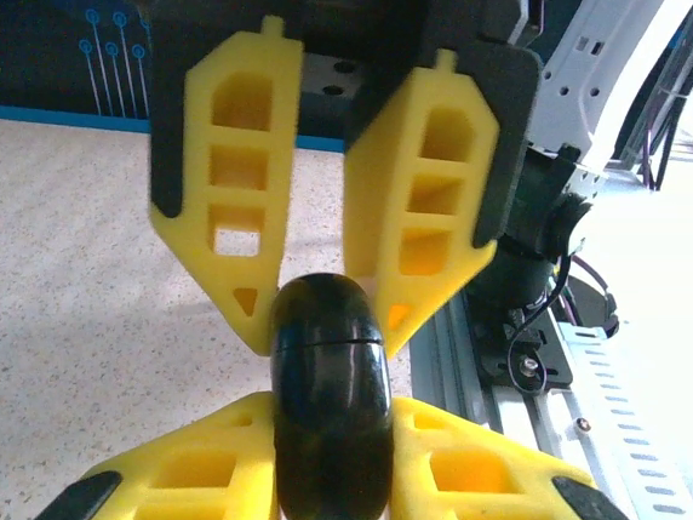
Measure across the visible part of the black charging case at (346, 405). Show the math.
Actual span ≈ 1.8 cm
Edge pixels: (274, 408), (390, 404)
Span in pixels = √((390 − 274)² + (408 − 404)²) = 116 px
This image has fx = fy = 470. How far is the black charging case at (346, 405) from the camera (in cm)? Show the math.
Depth = focal length × actual span / span in pixels = 470 × 1.8 / 116 = 7.3 cm
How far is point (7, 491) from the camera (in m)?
0.27
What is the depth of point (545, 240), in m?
0.33
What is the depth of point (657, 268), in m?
0.48
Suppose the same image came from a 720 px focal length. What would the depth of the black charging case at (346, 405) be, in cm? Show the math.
Depth = focal length × actual span / span in pixels = 720 × 1.8 / 116 = 11.2 cm
